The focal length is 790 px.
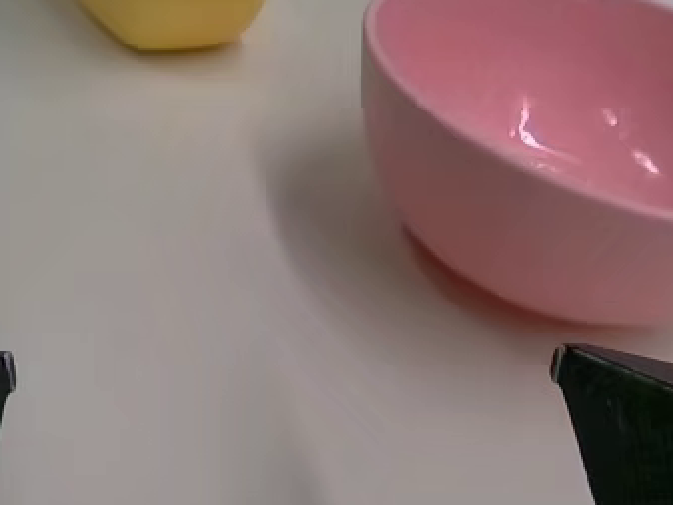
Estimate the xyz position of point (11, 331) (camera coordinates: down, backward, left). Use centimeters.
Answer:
(1.9, -18.5, 7.9)

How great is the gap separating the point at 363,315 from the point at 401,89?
6.1cm

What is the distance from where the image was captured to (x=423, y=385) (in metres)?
0.199

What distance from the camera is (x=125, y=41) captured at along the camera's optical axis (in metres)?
0.287

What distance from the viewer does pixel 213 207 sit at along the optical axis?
23.9 centimetres

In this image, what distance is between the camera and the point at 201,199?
0.241 m

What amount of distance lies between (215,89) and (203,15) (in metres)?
0.025

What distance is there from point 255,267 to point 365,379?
48 mm

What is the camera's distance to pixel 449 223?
19.9 cm

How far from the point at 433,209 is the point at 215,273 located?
61 mm

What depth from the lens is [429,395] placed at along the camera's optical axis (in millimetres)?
196

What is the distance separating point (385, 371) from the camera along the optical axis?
20.0 centimetres

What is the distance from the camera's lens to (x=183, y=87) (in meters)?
0.284

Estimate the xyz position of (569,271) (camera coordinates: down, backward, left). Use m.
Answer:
(0.005, -0.186, -0.053)

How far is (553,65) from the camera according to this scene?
0.273 m

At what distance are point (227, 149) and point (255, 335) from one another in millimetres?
84

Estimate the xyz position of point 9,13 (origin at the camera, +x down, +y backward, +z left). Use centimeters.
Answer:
(-9.1, -29.8, 12.4)

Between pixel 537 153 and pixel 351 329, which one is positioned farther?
pixel 537 153

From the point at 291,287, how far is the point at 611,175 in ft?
0.389
